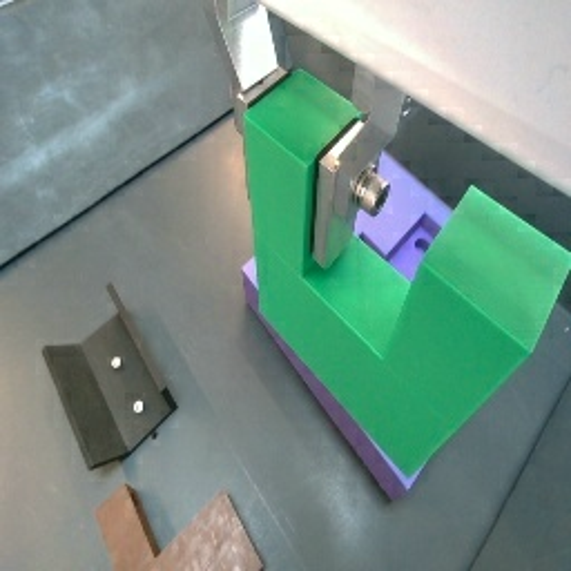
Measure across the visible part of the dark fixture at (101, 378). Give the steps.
Physical size ≈ 9.3 cm
Edges: (61, 399), (149, 355)
Size in pixels = √((149 − 61)² + (399 − 355)²) = 98 px
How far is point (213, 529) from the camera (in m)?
0.30
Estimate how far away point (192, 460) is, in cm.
35.4
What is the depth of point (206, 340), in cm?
41.0
